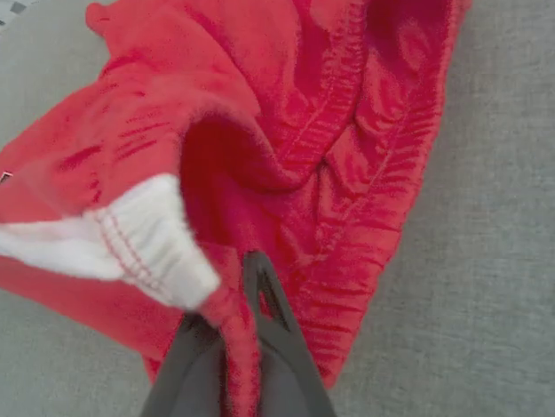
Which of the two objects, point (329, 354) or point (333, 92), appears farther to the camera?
point (333, 92)

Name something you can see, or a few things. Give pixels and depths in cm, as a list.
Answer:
- red waistband (312, 125): 16.6 cm

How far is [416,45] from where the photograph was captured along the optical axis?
0.524 feet

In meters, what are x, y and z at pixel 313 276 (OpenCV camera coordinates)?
(0.012, 0.023, 0.150)

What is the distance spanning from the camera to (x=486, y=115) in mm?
158

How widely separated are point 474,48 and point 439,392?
119mm

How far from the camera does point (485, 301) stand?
14.1 centimetres

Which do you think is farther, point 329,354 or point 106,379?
point 106,379

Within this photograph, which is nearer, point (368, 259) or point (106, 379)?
point (368, 259)

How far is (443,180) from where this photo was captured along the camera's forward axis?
0.517 feet

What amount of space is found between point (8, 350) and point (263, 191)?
23.8 centimetres

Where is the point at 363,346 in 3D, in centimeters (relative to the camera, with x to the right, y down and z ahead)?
(3.0, 4.8, 15.5)

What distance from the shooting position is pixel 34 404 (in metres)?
0.251

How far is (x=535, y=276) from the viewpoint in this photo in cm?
13.6

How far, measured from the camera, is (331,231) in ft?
0.506

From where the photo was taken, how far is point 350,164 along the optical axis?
0.159 meters

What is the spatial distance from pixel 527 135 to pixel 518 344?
0.065 metres
